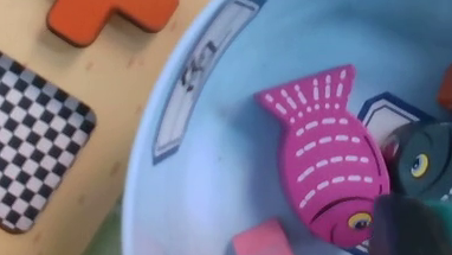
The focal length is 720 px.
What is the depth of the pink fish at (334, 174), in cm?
15.6
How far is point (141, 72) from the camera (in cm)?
16.8
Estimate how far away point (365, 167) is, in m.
0.154
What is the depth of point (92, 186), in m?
0.168
